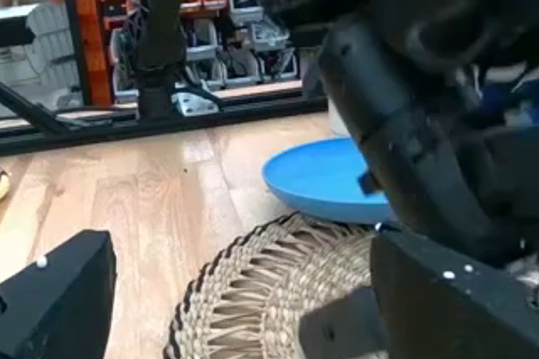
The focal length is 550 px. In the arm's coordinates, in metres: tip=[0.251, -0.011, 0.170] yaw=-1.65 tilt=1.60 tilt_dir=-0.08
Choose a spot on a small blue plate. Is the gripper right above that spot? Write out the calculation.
Small blue plate: at (312, 172)
Going straight down, the gripper lands: below the image
Offset right in the image ≈ 0.088 m
Offset up in the image ≈ 0.404 m
Image right, in the arm's axes = (cos(yaw), sin(yaw)) = (cos(-1.65), sin(-1.65)) = (-0.079, -0.997)
Image up, in the arm's axes = (-sin(yaw), cos(yaw)) = (0.997, -0.079)
Move = offset right × image right + offset up × image up = 0.088 × (-0.079, -0.997) + 0.404 × (0.997, -0.079) = (0.396, -0.120) m
New position = tip + move = (0.251, -0.011) + (0.396, -0.120) = (0.647, -0.131) m
Length of the move = √(0.396² + (-0.120)²) = 0.414 m
Lined up (within 0.02 m)? 0.414 ≥ 0.02, so no
